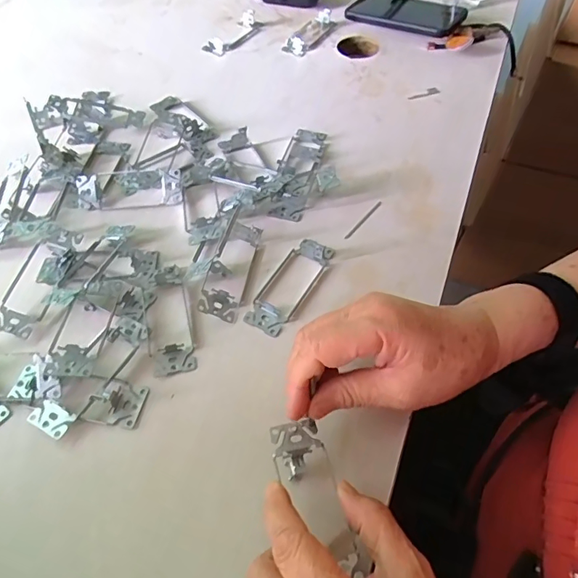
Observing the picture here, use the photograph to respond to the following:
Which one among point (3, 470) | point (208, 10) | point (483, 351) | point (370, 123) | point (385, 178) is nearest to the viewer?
point (483, 351)

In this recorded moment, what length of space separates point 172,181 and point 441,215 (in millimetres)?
270

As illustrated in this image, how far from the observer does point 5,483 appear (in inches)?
12.30

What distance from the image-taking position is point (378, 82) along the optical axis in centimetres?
57.8

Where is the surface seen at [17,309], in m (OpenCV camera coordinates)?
(-0.231, 0.018, 0.385)

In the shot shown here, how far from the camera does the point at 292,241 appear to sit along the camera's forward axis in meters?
0.435

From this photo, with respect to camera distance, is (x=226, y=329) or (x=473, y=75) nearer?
(x=226, y=329)

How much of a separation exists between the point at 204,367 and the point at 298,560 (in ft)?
0.548

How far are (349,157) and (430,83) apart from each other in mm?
165

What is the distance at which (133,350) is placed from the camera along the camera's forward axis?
36.9 cm

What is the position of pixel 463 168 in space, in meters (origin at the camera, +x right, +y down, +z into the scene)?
(0.195, -0.134, 0.507)

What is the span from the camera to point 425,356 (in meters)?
0.273

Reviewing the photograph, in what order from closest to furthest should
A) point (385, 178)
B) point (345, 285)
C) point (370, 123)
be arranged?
point (345, 285)
point (385, 178)
point (370, 123)

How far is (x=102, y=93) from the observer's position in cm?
57.5

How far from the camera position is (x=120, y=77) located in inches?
23.38

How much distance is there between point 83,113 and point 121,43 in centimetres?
16.8

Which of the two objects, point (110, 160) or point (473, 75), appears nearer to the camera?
point (110, 160)

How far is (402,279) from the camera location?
40.9 cm

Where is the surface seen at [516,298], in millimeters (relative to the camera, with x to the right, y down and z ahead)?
(154, 7, 306)

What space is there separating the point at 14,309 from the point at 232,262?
0.189m

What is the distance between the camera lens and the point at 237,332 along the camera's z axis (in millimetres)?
379

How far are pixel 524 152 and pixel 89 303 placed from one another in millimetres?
789

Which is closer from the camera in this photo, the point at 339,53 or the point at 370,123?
the point at 370,123
